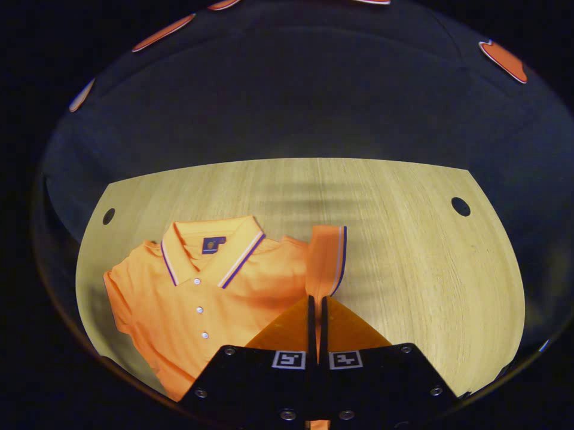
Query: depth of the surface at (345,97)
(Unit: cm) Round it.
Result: Approximately 24cm
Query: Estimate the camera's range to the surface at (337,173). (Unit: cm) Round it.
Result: Approximately 37cm
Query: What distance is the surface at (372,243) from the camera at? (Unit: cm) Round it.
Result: Approximately 27cm
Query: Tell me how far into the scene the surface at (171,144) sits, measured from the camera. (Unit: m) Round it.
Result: Approximately 0.34m
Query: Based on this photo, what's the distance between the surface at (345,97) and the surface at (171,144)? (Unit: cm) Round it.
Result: Approximately 36cm
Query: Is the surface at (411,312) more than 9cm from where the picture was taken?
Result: Yes
